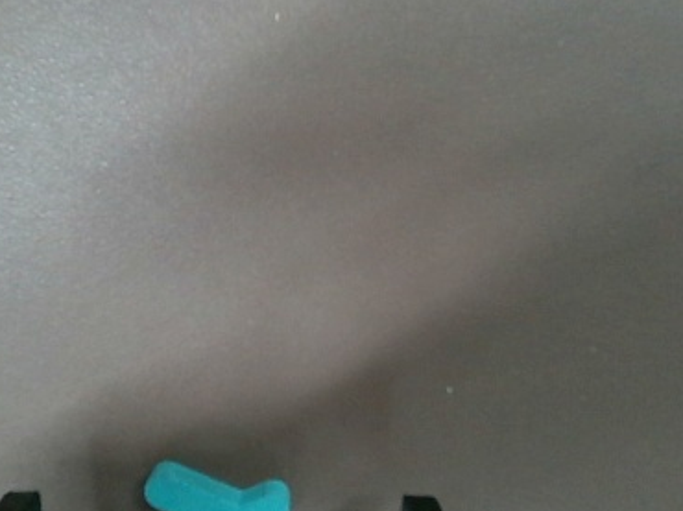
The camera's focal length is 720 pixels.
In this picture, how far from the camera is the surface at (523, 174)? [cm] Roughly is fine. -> 16 centimeters
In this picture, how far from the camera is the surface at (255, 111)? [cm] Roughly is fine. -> 15 centimeters
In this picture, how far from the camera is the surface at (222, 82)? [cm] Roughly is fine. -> 15 centimeters
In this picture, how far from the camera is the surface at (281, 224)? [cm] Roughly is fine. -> 16 centimeters
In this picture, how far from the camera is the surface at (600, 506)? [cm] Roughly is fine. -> 17 centimeters
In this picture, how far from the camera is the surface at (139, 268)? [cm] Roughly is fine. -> 16 centimeters
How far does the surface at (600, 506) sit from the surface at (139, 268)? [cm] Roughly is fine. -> 12 centimeters
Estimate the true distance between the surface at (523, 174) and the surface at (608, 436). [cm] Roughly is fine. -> 6 centimeters
